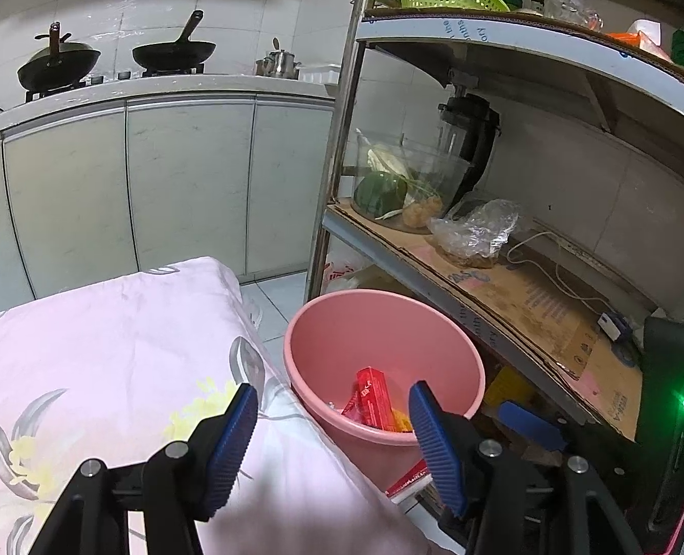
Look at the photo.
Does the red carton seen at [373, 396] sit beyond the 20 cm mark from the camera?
Yep.

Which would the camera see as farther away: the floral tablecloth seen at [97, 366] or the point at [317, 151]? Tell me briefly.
The point at [317, 151], I'd say.

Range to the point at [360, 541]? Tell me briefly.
Looks like 15.6 cm.

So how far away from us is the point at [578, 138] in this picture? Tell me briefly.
Close to 51.7 cm.

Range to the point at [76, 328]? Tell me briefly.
It's 26.4 cm away.

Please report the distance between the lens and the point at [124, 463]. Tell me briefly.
Maybe 17.0 cm.

